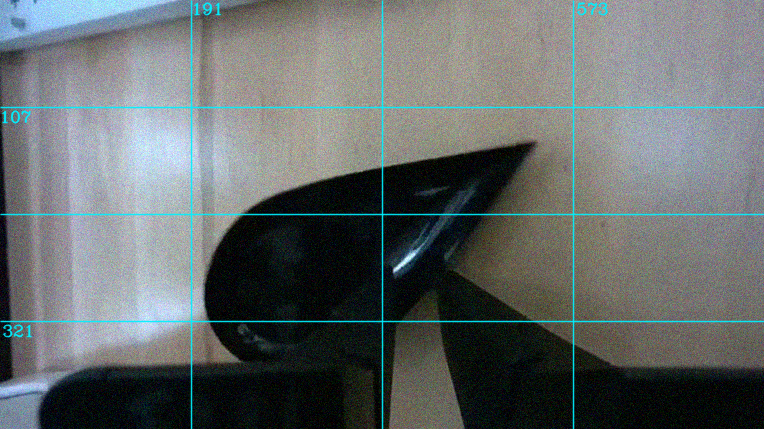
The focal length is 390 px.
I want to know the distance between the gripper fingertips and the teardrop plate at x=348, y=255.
24mm
